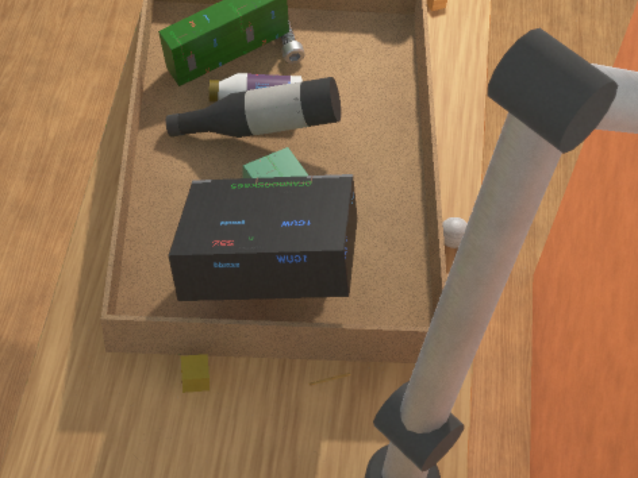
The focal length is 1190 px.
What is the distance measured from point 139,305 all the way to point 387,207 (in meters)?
0.350

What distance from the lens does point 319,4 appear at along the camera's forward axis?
176.2cm

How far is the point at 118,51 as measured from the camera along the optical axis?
9.540ft

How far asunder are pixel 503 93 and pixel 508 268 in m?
0.190

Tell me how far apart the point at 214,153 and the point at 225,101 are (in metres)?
0.077

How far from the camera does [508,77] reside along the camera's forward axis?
2.751 feet

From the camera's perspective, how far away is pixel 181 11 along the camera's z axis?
174.9 cm

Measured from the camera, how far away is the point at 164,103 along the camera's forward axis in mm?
1643

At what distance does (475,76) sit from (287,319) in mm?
499

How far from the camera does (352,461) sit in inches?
53.48

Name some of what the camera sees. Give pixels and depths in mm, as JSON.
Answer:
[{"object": "bottle", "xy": [264, 111], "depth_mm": 1541}, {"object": "bolt", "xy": [292, 47], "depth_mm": 1679}]

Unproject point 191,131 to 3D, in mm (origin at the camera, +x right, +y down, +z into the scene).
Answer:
(-170, -143, 1587)

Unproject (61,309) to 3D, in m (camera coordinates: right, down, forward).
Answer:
(-0.312, 0.086, 1.446)

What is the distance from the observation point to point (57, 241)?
257.5 cm

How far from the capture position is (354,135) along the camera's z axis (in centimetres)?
163.3
